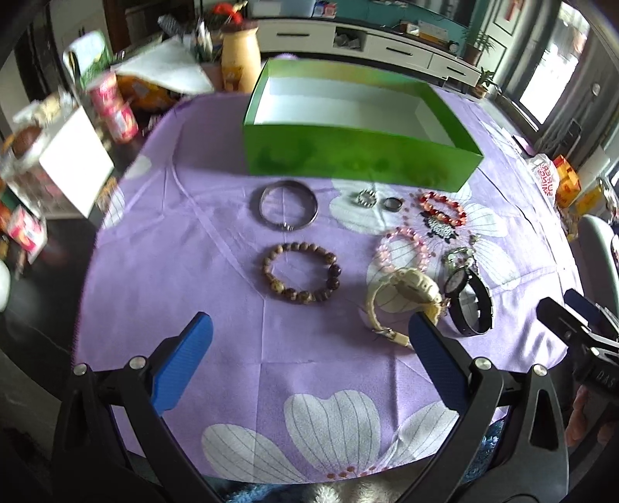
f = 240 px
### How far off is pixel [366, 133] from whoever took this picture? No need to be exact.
8 inches

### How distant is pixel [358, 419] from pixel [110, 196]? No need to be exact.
15 inches

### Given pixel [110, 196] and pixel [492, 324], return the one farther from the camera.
pixel [110, 196]

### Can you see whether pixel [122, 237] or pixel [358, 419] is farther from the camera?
pixel [122, 237]

